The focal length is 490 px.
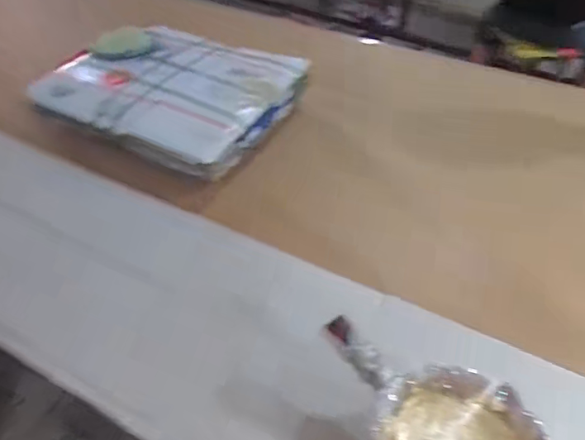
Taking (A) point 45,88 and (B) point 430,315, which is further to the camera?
(A) point 45,88

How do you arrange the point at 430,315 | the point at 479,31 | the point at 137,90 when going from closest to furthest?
the point at 430,315
the point at 137,90
the point at 479,31

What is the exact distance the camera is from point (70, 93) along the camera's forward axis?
1064 millimetres

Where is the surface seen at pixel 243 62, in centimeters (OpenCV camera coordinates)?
(-11.1, -35.7, 110.2)

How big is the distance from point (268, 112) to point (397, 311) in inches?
19.97

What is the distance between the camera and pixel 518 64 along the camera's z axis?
69.20 inches

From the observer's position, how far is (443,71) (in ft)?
4.13

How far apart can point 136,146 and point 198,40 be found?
0.42 metres

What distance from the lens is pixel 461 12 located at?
2138 millimetres

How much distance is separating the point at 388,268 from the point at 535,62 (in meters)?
1.18

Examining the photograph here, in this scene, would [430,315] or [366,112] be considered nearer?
[430,315]

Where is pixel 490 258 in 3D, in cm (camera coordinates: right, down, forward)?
(42.2, 8.2, 103.8)

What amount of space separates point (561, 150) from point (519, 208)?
211mm

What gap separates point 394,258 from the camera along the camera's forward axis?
1057mm

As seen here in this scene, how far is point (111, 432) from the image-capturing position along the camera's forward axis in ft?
4.00

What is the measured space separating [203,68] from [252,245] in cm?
49.8

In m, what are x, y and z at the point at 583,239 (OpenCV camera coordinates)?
(0.593, 0.040, 0.990)

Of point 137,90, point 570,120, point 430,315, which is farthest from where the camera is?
point 570,120

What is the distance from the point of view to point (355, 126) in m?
1.20

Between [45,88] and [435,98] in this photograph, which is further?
[435,98]

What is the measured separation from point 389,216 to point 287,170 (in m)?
0.24

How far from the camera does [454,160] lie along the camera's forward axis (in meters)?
1.21

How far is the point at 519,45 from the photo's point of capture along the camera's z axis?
175.1 cm
